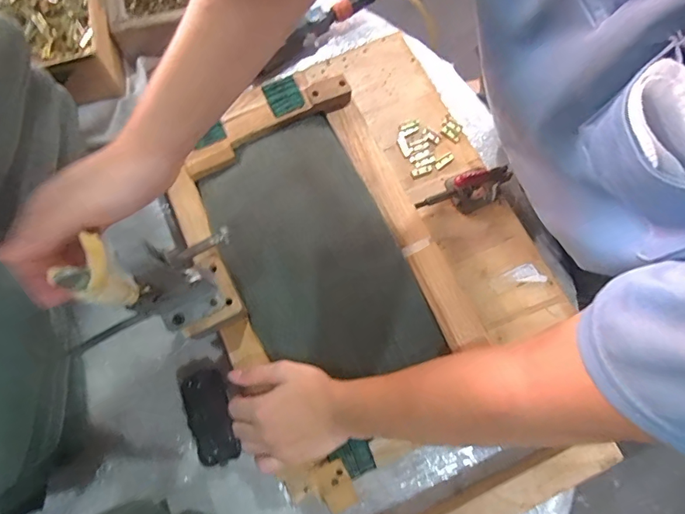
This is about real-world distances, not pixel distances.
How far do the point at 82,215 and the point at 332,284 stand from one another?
0.293 metres

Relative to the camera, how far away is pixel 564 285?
643 mm

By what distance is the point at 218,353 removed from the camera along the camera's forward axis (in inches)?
22.64

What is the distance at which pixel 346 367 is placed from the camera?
0.513 m

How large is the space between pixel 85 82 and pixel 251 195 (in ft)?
0.921

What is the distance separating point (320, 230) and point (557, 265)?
348mm

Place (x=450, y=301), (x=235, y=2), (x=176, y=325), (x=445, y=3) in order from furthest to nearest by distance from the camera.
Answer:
(x=445, y=3) > (x=450, y=301) > (x=176, y=325) > (x=235, y=2)

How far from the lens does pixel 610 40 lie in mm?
223

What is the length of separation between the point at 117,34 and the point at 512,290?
66.0 centimetres

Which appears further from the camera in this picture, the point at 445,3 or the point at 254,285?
the point at 445,3

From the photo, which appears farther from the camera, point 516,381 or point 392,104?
point 392,104

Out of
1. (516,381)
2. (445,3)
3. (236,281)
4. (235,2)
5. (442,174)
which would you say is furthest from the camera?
(445,3)

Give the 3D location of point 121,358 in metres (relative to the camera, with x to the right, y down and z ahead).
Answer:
(-0.284, 0.130, 0.550)

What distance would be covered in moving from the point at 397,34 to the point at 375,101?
124mm

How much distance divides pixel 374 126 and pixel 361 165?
0.096m

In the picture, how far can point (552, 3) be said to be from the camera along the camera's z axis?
0.261m

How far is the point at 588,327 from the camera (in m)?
0.244

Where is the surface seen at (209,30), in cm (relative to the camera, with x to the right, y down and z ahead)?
(-9.8, -16.6, 31.8)

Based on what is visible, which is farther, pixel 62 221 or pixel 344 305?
pixel 344 305

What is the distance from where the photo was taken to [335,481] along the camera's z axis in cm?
48.1

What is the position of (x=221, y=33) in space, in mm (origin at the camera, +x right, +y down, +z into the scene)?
(-90, -166, 323)

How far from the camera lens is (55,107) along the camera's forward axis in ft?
1.420

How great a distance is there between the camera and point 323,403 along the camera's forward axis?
17.14 inches
